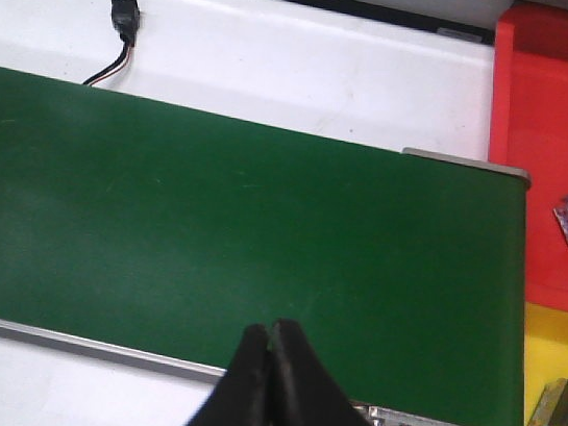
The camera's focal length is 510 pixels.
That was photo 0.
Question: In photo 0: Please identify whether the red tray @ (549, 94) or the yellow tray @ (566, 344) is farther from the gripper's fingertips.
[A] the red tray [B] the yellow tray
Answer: [A] the red tray

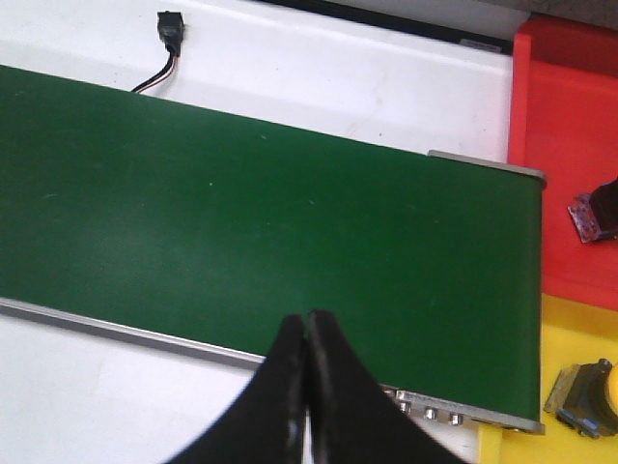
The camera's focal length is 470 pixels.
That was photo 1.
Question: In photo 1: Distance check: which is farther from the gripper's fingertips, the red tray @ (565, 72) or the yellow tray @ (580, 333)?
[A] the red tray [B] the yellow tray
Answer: [A] the red tray

